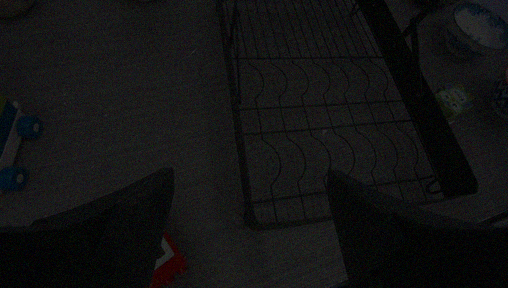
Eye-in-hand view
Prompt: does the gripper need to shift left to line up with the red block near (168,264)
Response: yes

